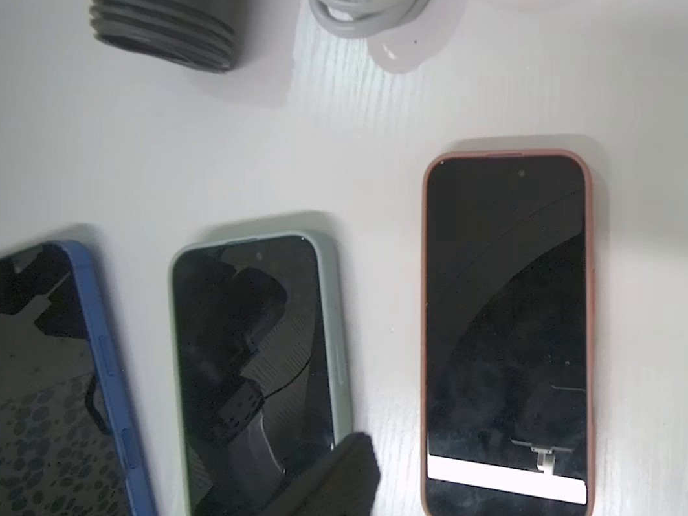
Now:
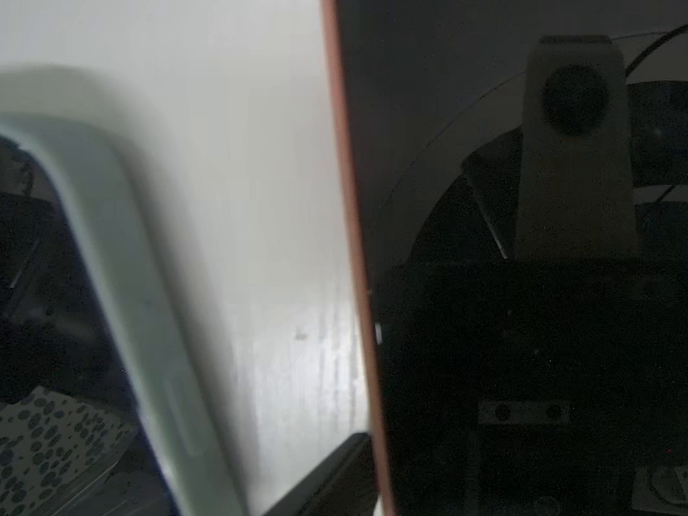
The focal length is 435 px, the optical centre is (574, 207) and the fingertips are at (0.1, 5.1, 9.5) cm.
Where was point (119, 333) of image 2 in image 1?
[325, 323]
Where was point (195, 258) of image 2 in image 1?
[354, 291]
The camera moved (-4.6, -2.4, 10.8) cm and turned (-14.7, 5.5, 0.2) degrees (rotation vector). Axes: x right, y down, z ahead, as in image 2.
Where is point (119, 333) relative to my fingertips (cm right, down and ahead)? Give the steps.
In image 1: (325, 323)
Lens distortion: small
Corrected for the turn = (325, 323) rotated by (14.7, -5.5, -0.2) degrees = (277, 213)
Disparity in x = 277 - 119 = 158 px
Pixels from centre = 277 - 574 = -297 px
Depth = (focal length * move right - pixels from centre * move ahead) / disparity = (435 * (-4.6) - (-297) * 10.8) / 158 = (-2001 - (-3207.6)) / 158 = 1206.6 / 158 = 7.6 cm
Right of the camera = (x - centre x) * depth / focal length = (119 - 574) * 7.6 / 435 = -7.9 cm
Down from the camera = (y - centre y) * depth / focal length = (333 - 207) * 7.6 / 435 = 2.2 cm
Offset = (right, down, depth) - fingertips = (-7.9, 2.2, 7.6) - (0.1, 5.1, 9.5) = (-8.0, -2.9, -1.9) cm
Between the fingers? no
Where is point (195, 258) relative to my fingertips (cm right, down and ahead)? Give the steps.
In image 1: (354, 291)
Lens distortion: small
Corrected for the turn = (354, 291) rotated by (14.7, -5.5, -0.2) degrees = (303, 181)
Disparity in x = 303 - 195 = 108 px
Pixels from centre = 303 - 574 = -271 px
Depth = (focal length * move right - pixels from centre * move ahead) / disparity = (435 * (-4.6) - (-271) * 10.8) / 108 = (-2001 - (-2926.8)) / 108 = 925.8 / 108 = 8.6 cm
Right of the camera = (x - centre x) * depth / focal length = (195 - 574) * 8.6 / 435 = -7.5 cm
Down from the camera = (y - centre y) * depth / focal length = (258 - 207) * 8.6 / 435 = 1.0 cm
Offset = (right, down, depth) - fingertips = (-7.5, 1.0, 8.6) - (0.1, 5.1, 9.5) = (-7.6, -4.1, -0.9) cm
Between the fingers? no
